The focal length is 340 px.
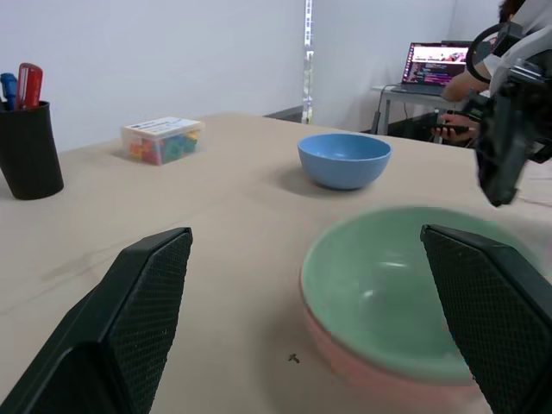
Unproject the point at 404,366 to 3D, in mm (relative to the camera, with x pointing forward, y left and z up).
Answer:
(144, -55, -68)

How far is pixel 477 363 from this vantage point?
74 millimetres

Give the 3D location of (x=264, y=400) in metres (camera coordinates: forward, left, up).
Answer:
(0.198, 0.007, -0.113)

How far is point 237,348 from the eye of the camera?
0.232 meters

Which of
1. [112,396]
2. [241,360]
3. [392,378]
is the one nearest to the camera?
[112,396]

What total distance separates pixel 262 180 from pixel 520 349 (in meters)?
0.463

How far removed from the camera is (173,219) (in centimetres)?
40.4

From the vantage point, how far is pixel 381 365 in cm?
14.8

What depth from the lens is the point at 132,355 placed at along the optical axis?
0.206 feet

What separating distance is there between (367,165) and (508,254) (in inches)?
14.92

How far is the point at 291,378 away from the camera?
210mm

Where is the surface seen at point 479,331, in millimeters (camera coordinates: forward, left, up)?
(73, -44, -27)

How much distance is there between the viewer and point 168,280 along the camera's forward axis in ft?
0.271

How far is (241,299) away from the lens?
0.901 ft

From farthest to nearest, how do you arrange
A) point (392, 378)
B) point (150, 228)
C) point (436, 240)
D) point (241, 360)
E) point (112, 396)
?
point (150, 228) → point (241, 360) → point (392, 378) → point (436, 240) → point (112, 396)

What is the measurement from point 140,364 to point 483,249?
7.6cm

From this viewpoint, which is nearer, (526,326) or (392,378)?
(526,326)

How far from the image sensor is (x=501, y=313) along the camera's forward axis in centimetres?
6.7

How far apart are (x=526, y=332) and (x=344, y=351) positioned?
11.3 centimetres

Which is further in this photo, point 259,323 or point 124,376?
point 259,323

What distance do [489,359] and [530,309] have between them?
1.7cm

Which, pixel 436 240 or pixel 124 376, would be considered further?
pixel 436 240

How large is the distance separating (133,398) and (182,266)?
0.038m
